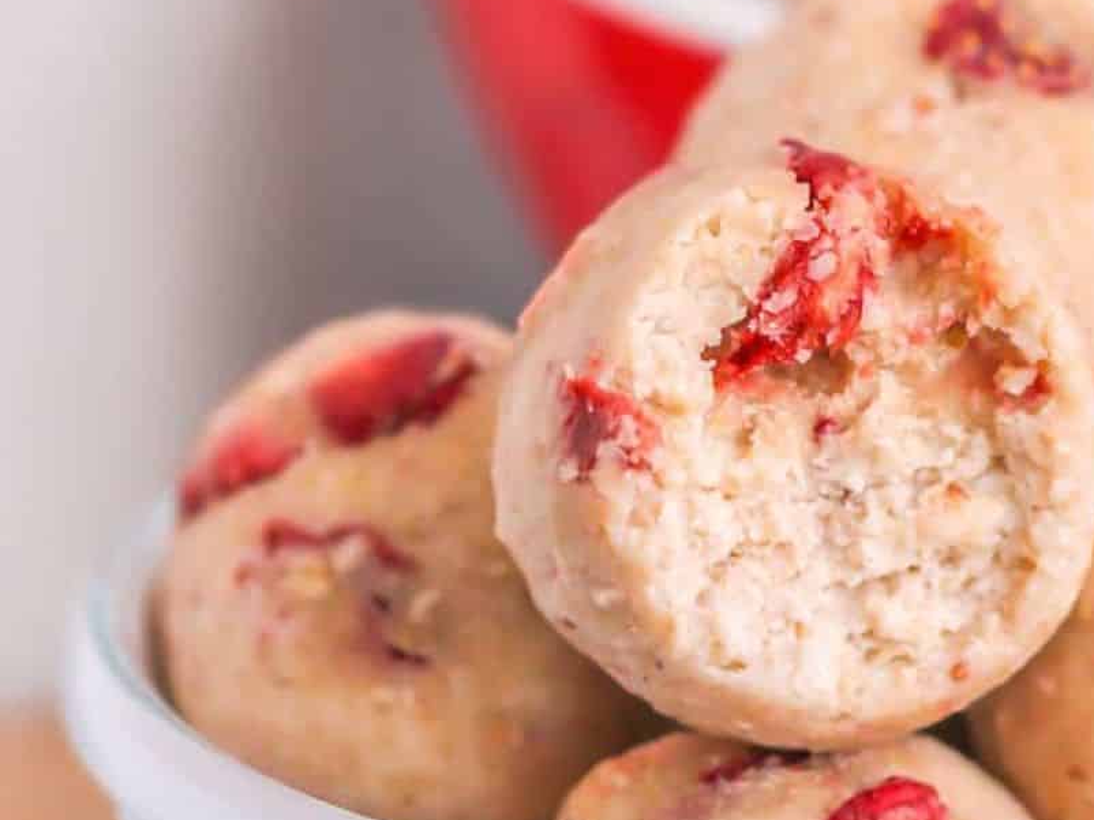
From this vantage point, how far off is the dried strawberry piece at (823, 265)?
0.276 m
From this vantage point, how far off is the rounded dough ball at (801, 449)?
0.282 m
From this vantage point, how far off is point (891, 566)?
0.283 m
From this vantage point, how far off is point (1001, 281)?
0.278 m
From this vantage point, how far off is point (648, 274)?
0.274 m
From this vantage point, how far off is point (258, 661)?
0.299 m
how far apart the rounded dough ball at (801, 449) and the dried strawberry piece at (823, 265)
0.012 m
